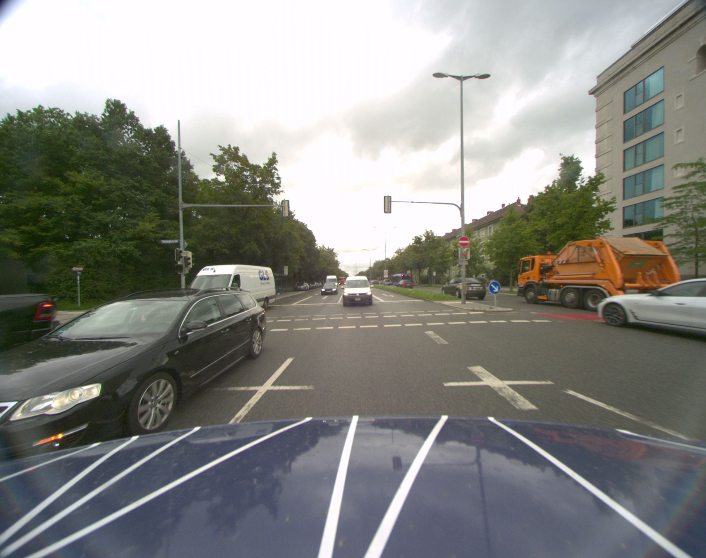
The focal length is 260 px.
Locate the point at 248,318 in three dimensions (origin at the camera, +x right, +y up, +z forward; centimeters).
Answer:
(-211, -80, 535)

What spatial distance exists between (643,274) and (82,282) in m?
29.1

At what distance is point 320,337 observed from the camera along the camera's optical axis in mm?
7706

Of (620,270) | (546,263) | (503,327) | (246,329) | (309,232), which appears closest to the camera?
(246,329)

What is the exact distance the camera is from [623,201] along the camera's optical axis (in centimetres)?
2600

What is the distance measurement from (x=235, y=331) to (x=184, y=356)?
1.41m

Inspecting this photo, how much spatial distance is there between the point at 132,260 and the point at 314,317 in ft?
56.7

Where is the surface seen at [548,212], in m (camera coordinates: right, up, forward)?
(15.29, 5.15, 20.45)

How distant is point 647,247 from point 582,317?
3.67 metres

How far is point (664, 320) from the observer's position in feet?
21.0

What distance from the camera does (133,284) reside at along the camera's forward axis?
1962 centimetres

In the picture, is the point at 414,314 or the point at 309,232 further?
the point at 309,232

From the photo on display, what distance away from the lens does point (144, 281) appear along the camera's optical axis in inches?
820

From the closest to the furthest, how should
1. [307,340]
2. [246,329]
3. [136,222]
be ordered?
1. [246,329]
2. [307,340]
3. [136,222]

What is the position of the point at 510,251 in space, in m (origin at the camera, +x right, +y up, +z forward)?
(16.28, 2.84, 26.91)

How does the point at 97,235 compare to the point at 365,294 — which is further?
the point at 97,235

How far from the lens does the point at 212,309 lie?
4.32 metres

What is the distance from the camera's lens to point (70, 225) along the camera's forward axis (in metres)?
16.8

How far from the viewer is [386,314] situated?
12.2 m

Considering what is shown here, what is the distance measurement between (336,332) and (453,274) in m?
70.2

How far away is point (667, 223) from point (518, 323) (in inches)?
860

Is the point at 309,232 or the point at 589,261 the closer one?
the point at 589,261

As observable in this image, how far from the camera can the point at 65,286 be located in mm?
16241
